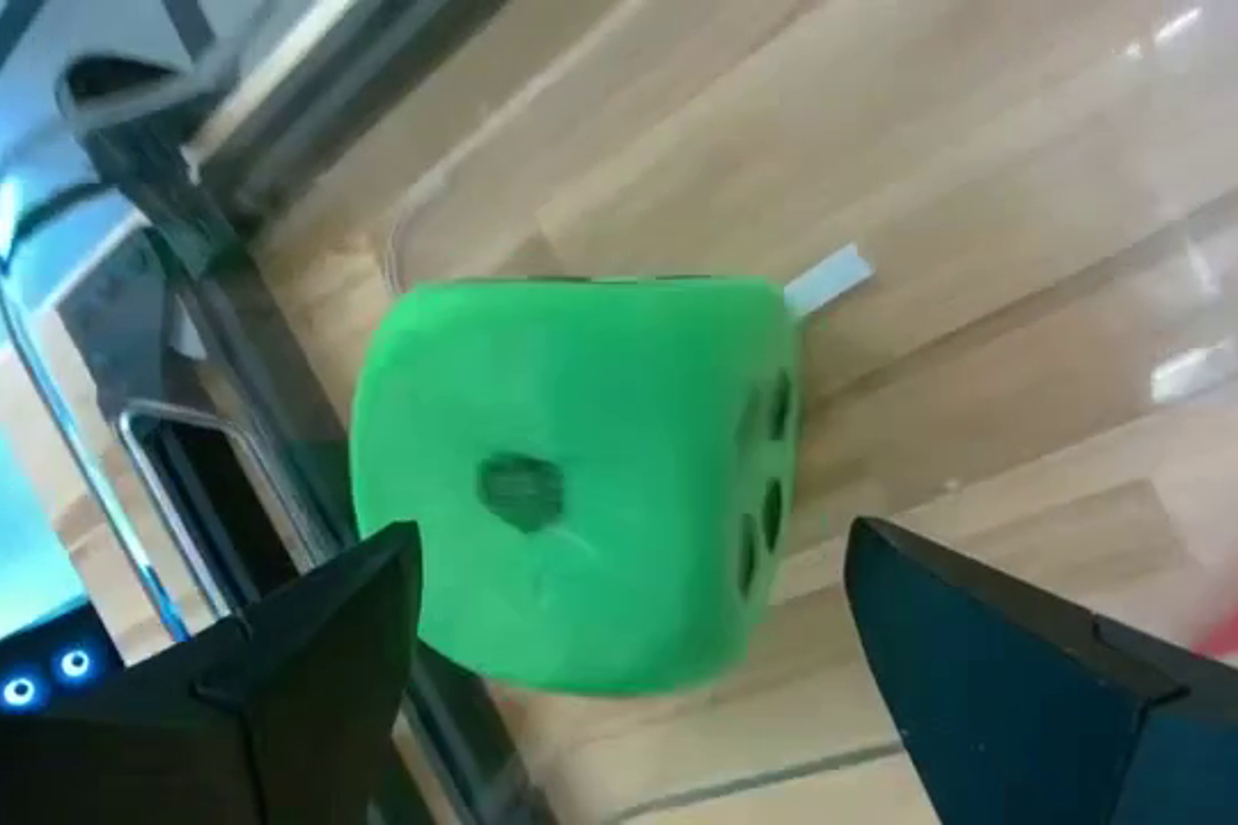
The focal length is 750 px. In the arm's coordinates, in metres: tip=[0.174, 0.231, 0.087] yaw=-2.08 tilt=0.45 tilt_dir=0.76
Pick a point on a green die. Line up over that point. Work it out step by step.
Green die: at (576, 427)
Going straight down, the gripper lands at: (676, 510)
Gap right in the image ≈ -0.018 m
Gap up in the image ≈ 0.013 m
Image right, in the arm's axes = (cos(yaw), sin(yaw)) = (cos(-2.08), sin(-2.08)) = (-0.487, -0.873)
Image up, in the arm's axes = (-sin(yaw), cos(yaw)) = (0.873, -0.487)
Move = gap right × image right + gap up × image up = -0.018 × (-0.487, -0.873) + 0.013 × (0.873, -0.487) = (0.020, 0.009) m
New position = tip + move = (0.174, 0.231) + (0.020, 0.009) = (0.194, 0.240) m
Length of the move = √(0.020² + 0.009²) = 0.022 m
Lined up already (within 0.02 m)? 0.022 ≥ 0.02, so no
